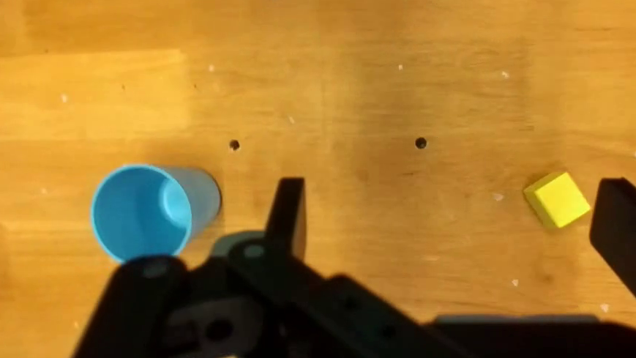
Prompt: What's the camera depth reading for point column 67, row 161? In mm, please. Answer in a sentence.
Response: Point column 67, row 161 appears at a camera distance of 537 mm.

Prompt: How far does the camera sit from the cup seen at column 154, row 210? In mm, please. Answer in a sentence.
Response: The camera sees the cup seen at column 154, row 210 at a depth of 503 mm.

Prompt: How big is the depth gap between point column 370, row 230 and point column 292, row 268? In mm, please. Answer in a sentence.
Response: Relative to point column 292, row 268, point column 370, row 230 is further back by 367 mm.

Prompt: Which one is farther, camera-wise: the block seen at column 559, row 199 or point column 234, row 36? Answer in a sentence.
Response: For the block seen at column 559, row 199 versus point column 234, row 36, the deeper object is point column 234, row 36.

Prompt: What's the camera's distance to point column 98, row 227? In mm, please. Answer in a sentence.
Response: Point column 98, row 227 sits 444 mm from the camera.

